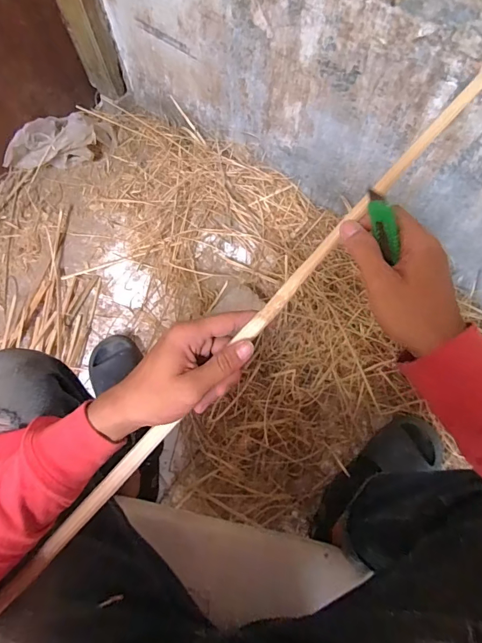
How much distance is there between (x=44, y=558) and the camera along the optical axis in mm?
382

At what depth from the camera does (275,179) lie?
37.98 inches

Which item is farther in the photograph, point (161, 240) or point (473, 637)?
point (161, 240)

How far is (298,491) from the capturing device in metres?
0.825

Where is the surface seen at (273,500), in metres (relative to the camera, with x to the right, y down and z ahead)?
(0.065, 0.348, 0.810)

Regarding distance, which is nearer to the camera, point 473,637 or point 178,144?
point 473,637

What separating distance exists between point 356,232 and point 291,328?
57.8 cm

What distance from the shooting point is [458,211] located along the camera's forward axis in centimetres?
70.8

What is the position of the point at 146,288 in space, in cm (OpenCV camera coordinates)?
(-23.9, -9.0, 95.7)

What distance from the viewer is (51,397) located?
410mm

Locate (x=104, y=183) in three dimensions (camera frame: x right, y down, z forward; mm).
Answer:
(-389, -398, 1035)

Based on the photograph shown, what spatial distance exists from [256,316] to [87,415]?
16.8cm

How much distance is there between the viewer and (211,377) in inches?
13.07

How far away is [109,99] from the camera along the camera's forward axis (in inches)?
42.22

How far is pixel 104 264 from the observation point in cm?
97.6

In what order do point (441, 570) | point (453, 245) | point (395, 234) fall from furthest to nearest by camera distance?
point (453, 245) → point (441, 570) → point (395, 234)

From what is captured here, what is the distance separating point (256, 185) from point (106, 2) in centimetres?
56.6

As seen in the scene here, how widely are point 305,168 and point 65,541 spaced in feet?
2.696

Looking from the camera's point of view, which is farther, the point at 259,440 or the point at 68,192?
the point at 68,192

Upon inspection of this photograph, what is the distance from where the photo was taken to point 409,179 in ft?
2.327

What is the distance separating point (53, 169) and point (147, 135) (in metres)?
0.289

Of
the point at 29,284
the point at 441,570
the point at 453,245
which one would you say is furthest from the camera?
the point at 29,284

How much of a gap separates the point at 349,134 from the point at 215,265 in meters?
0.443
